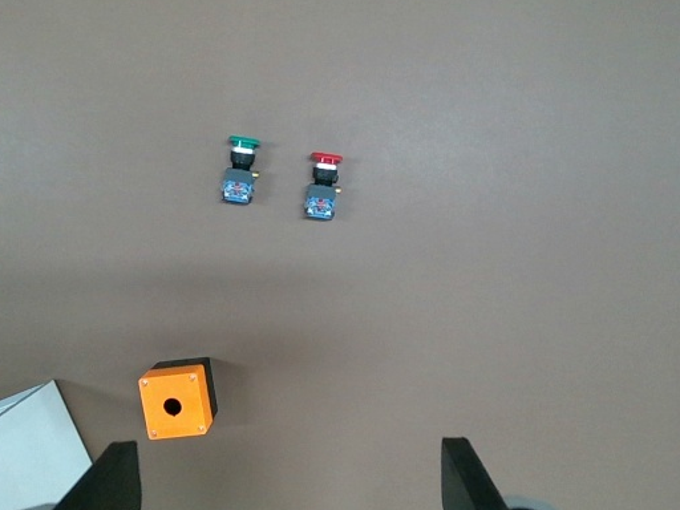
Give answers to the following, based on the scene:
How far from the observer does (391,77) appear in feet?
2.047

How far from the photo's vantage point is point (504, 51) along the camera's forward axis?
24.43 inches

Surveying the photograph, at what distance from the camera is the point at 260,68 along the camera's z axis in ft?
2.040

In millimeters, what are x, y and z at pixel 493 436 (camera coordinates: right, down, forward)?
(203, 240, 681)

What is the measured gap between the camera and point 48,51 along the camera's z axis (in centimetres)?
61.7

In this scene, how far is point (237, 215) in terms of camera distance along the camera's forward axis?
0.644 metres

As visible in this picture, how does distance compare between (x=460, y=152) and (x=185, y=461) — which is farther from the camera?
(x=185, y=461)

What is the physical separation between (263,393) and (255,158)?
30.4 cm

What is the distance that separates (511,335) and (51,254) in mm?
602

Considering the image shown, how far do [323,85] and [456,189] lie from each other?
20.6 cm

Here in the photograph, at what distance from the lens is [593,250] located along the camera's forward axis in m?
0.651

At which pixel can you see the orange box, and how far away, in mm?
(175, 399), 605 mm

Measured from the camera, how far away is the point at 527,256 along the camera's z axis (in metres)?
0.652

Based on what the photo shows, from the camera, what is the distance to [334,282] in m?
0.655

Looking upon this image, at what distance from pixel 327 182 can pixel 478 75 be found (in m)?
0.223

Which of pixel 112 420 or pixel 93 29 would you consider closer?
pixel 93 29

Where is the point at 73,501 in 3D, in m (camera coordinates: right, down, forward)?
(-0.061, 0.057, 0.114)

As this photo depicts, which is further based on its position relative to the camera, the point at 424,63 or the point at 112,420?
the point at 112,420
